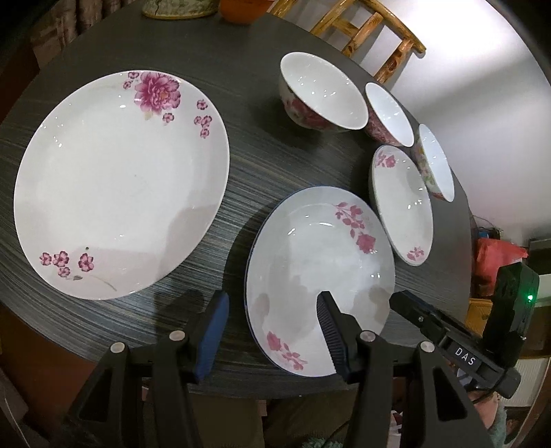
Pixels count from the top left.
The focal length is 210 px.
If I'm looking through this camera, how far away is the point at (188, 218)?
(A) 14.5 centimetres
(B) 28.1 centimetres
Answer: (A)
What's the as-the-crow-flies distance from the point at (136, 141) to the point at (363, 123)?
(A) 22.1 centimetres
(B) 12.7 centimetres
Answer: (A)
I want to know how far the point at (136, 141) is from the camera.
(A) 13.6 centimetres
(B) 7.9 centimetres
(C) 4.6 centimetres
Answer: (A)
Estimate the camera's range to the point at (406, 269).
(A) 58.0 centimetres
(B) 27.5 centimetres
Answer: (B)
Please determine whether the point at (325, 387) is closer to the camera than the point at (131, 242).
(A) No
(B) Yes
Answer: (A)
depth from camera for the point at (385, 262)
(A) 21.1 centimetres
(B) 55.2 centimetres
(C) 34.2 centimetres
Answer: (A)
